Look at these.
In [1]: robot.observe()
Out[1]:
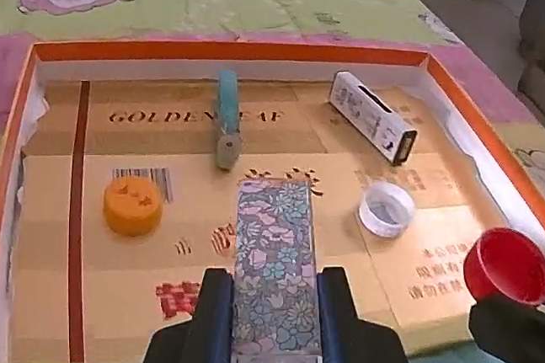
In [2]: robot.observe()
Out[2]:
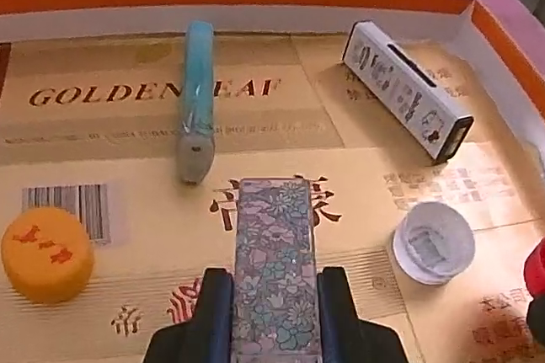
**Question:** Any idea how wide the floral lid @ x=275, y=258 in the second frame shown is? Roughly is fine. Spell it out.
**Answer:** Two centimetres.

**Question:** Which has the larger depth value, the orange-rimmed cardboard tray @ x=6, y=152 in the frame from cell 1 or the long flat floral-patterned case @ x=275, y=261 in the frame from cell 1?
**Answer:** The orange-rimmed cardboard tray.

